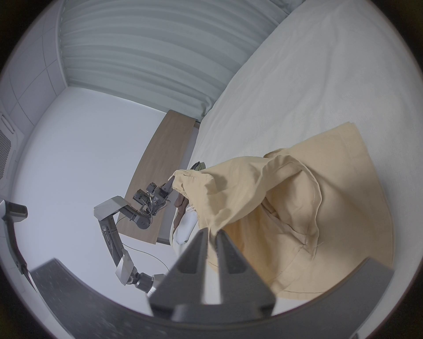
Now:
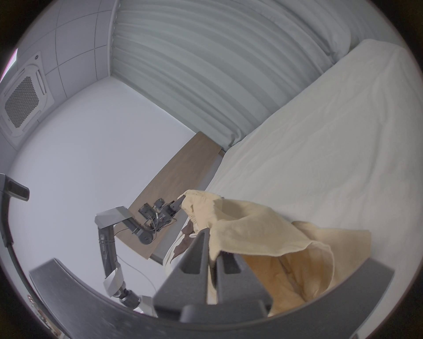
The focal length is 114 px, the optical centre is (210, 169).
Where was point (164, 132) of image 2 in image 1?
[135, 120]
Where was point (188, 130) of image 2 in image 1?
[158, 112]
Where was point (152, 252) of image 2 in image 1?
[157, 236]
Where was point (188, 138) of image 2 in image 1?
[160, 120]
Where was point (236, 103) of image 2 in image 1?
[197, 71]
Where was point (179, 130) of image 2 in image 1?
[150, 115]
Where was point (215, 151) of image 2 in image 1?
[190, 125]
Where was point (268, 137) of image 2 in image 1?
[233, 94]
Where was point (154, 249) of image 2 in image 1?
[158, 233]
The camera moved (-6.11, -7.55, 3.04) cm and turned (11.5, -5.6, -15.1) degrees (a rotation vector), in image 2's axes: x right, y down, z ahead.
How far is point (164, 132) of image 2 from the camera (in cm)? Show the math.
In image 1: (135, 120)
Lens distortion: too large to triangulate
Depth by eye ≈ 136.5 cm
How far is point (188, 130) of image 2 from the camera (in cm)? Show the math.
In image 1: (158, 112)
Lens distortion: too large to triangulate
Depth by eye ≈ 152.5 cm
